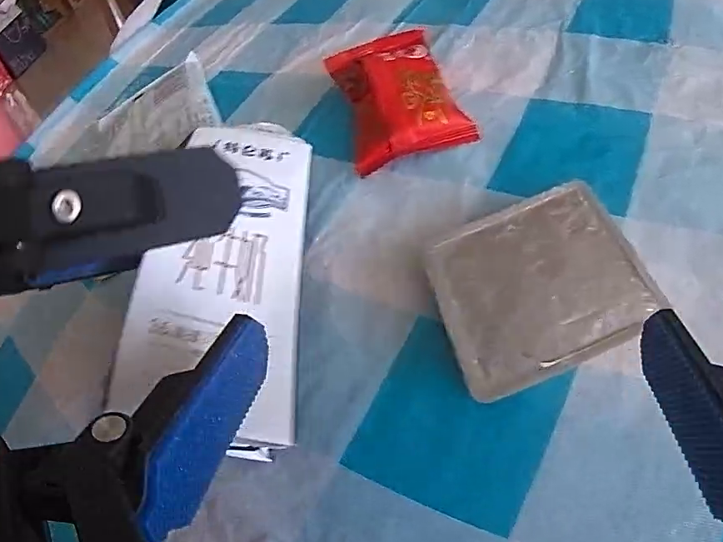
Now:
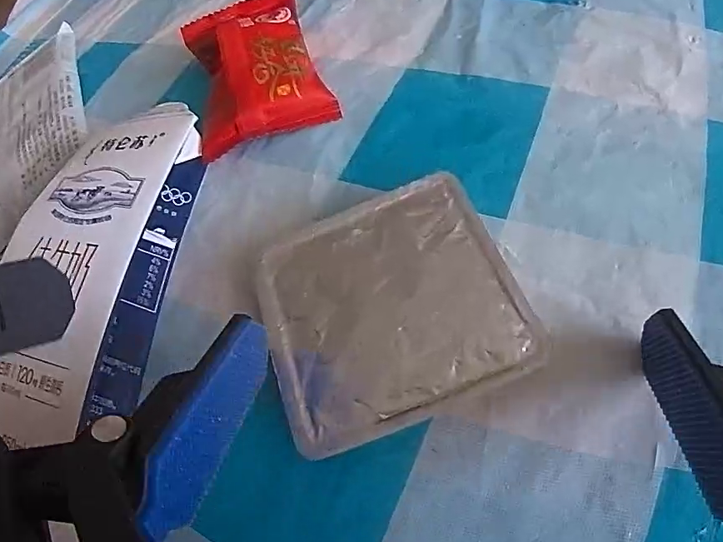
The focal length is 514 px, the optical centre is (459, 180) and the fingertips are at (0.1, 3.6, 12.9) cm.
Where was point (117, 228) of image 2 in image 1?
[282, 225]
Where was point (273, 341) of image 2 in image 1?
[447, 313]
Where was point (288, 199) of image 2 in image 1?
[443, 204]
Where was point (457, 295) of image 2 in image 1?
[596, 272]
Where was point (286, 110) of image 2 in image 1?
[433, 132]
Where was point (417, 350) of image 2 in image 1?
[569, 314]
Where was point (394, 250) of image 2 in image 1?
[542, 240]
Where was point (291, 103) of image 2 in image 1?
[437, 126]
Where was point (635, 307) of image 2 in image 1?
out of view
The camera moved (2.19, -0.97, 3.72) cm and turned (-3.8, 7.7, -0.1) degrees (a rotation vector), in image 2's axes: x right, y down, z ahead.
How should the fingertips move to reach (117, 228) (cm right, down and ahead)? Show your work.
Same point in image 1: (282, 225)
Lens distortion: too large to triangulate
Estimated depth: about 12.8 cm
Right of the camera: about -10.2 cm
Down from the camera: about 1.4 cm
From the fingertips = (right, down, depth) - fingertips = (-10.2, 1.4, 12.8) - (0.1, 3.6, 12.9) = (-10.3, -2.2, -0.1) cm
Would closing now pinch that exact spot? no
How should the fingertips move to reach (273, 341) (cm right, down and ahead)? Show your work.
Same point in image 1: (447, 313)
Lens distortion: too large to triangulate
Estimated depth: about 11.9 cm
Right of the camera: about -4.7 cm
Down from the camera: about 4.1 cm
From the fingertips = (right, down, depth) - fingertips = (-4.7, 4.1, 11.9) - (0.1, 3.6, 12.9) = (-4.8, 0.5, -1.0) cm
Would closing now pinch that exact spot? maybe
